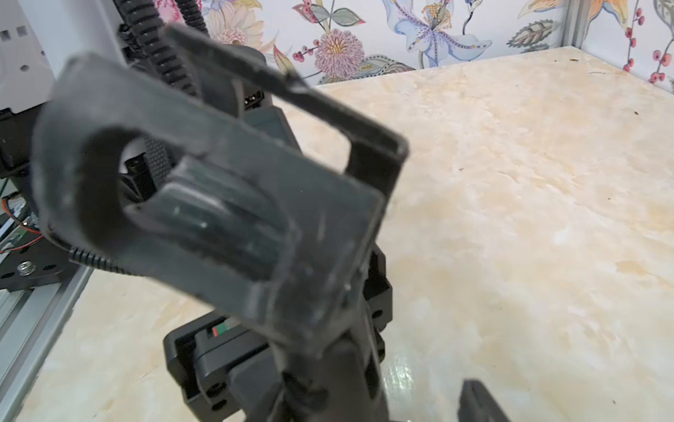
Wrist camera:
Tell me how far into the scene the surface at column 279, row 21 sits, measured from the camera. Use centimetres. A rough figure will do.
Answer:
Roughly 65 cm
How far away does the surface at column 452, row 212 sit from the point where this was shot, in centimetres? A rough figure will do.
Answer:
Roughly 36 cm
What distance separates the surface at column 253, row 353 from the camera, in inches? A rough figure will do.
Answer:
Roughly 6 in
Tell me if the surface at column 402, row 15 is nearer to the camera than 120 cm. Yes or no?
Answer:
Yes
